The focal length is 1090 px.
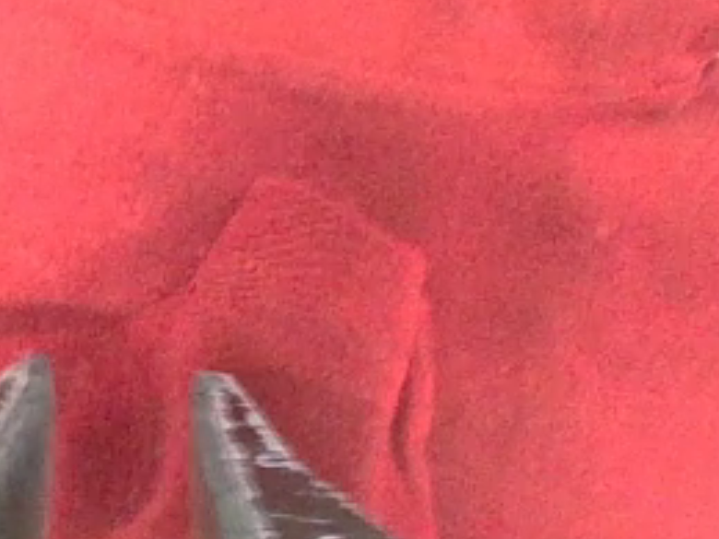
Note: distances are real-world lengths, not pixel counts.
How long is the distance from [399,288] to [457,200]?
22 mm

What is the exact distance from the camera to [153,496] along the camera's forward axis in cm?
20.5

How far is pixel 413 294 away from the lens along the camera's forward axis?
0.718 feet

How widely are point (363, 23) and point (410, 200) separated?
36 mm

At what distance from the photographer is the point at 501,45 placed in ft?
0.726

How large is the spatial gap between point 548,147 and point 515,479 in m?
0.068

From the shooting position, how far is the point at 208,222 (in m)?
0.210

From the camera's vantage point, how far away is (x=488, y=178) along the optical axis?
0.224 metres

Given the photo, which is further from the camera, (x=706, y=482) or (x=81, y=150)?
(x=706, y=482)

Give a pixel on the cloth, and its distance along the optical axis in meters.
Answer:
(446, 12), 0.218 meters

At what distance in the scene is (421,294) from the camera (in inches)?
8.69

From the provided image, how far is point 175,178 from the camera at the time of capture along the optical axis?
8.18 inches

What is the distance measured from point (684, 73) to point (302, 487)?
159 mm

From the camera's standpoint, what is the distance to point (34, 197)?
0.660 ft

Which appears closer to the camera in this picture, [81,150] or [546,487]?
[81,150]

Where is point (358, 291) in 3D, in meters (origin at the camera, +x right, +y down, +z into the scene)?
(-0.001, 0.004, 0.214)

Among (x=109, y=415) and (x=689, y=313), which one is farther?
(x=689, y=313)

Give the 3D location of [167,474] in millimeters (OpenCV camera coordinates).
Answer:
(-37, 39, 205)
